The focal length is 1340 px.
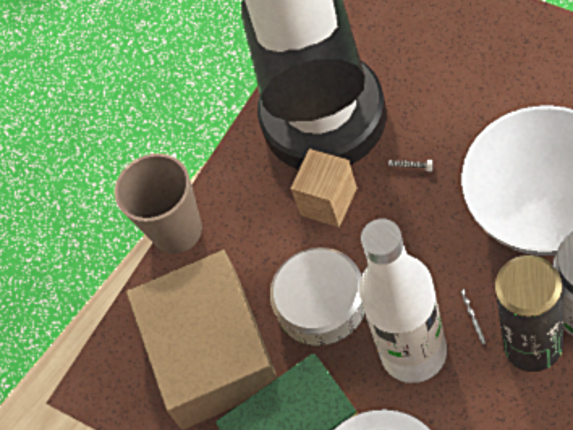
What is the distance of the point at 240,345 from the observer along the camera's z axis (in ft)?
3.886

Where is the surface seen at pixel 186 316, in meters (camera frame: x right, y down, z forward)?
(-0.088, 0.089, 1.207)

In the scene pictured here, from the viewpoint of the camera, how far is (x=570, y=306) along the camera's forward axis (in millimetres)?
1124

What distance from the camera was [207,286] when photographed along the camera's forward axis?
3.991ft

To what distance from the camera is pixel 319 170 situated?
124.7 centimetres

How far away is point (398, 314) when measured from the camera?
1067 mm

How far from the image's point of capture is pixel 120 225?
2.339 m

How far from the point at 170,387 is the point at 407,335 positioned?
0.219 metres

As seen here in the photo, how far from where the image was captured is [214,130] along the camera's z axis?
94.25 inches

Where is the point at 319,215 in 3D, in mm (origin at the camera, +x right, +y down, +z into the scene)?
(31, 1, 1273)

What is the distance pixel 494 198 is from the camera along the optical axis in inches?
49.19

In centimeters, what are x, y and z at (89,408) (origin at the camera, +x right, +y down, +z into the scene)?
(-17.6, 17.4, 124.2)

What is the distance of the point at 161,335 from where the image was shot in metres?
1.203
